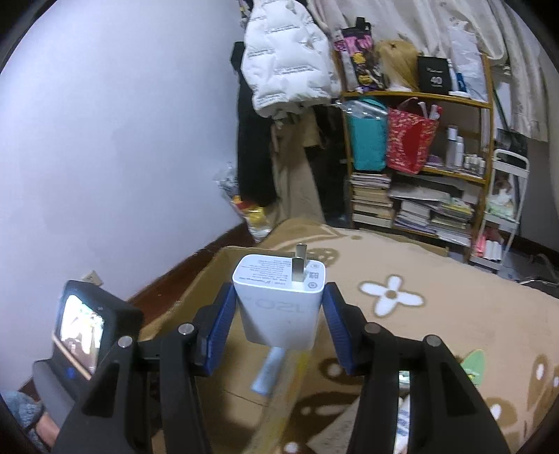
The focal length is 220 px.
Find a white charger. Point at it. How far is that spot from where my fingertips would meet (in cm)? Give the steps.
Where the fingertips would meet: pixel (281, 291), depth ~ 12.9 cm
White charger: pixel (278, 290), depth ~ 10.9 cm
Forward = object depth - fingertip depth = 10.9 - 12.9 = -2.0 cm
Right of the fingertips ~ -0.2 cm
Down from the fingertips ~ -0.6 cm
Straight-line distance = sqrt(forward**2 + right**2 + down**2) = sqrt((-2.0)**2 + (-0.2)**2 + (-0.6)**2) = 2.1 cm
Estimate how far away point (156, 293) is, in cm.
102.5
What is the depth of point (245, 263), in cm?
12.4
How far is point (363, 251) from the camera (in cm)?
41.4
